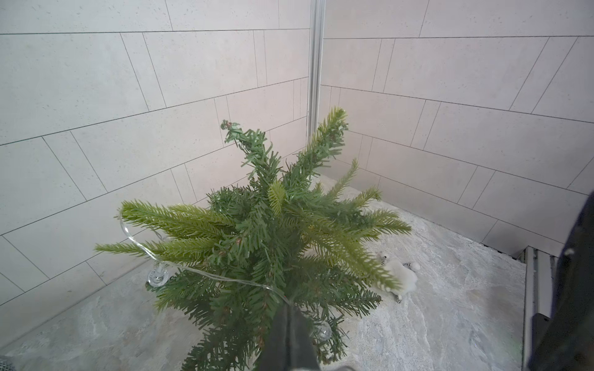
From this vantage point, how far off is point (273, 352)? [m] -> I'd estimate 0.065 metres.
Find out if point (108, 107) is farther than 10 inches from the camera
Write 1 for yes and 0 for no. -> 1
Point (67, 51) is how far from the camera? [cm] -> The camera is 34.2 centimetres from point (67, 51).
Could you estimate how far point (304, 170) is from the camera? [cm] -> It's roughly 19.3 centimetres from the lens.
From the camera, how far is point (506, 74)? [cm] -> Roughly 46.2 centimetres.
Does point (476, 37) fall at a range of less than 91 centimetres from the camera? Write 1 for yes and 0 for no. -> 1
